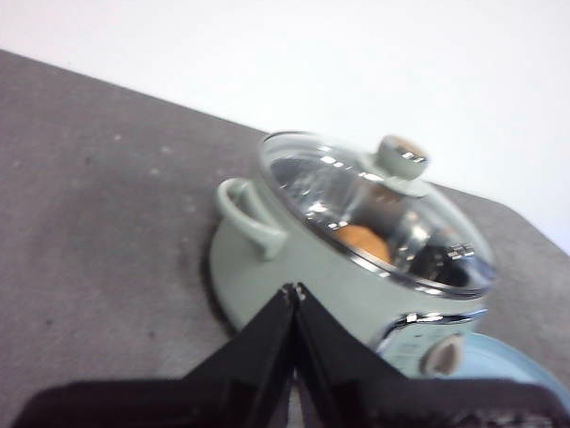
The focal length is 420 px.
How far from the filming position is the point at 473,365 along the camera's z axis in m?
0.467

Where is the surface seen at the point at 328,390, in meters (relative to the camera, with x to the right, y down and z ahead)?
(0.008, 0.031, 0.075)

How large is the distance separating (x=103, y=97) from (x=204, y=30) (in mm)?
202

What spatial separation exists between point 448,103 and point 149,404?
0.988 meters

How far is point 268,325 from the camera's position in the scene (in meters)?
0.101

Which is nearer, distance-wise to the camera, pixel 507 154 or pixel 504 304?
pixel 504 304

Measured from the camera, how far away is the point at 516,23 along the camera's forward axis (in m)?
0.853

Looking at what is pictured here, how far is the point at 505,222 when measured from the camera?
102.3cm

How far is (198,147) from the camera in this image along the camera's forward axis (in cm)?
66.3

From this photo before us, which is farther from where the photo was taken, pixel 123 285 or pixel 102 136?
pixel 102 136

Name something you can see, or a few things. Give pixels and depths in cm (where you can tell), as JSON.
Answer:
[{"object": "lid knob", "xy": [401, 154], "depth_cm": 34.7}, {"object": "potato", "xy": [363, 242]}, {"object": "steamer", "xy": [352, 268], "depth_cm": 28.6}]

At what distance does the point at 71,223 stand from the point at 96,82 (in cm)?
39.0

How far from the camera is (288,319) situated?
10.7 cm

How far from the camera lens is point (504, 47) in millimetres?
878

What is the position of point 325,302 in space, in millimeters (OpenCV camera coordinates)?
(28, 63, 299)

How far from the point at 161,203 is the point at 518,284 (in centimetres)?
60.7

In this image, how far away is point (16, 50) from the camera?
0.663 metres
